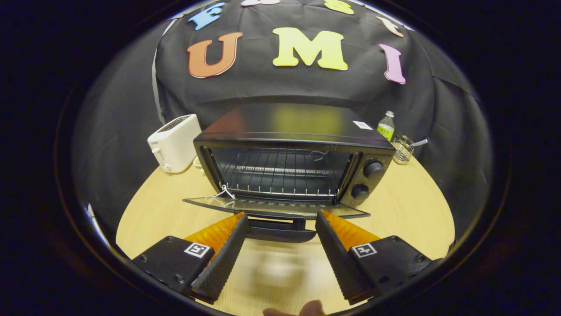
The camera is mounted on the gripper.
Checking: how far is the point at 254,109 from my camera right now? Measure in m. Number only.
0.31
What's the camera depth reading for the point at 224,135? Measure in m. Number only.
0.20
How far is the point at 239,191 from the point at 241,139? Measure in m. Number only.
0.15
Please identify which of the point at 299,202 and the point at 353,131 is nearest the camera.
point at 353,131
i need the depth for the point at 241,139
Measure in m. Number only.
0.19
